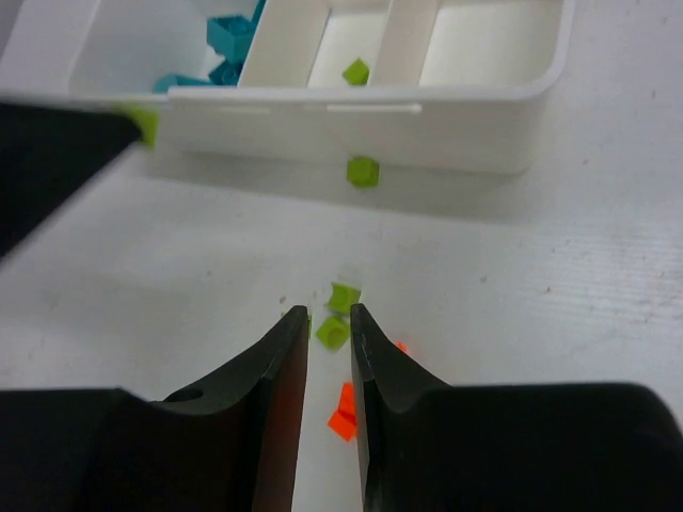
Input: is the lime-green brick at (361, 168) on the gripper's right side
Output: Yes
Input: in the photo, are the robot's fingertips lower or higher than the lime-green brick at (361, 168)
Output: Lower
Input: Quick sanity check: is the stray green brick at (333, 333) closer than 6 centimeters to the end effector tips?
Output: No
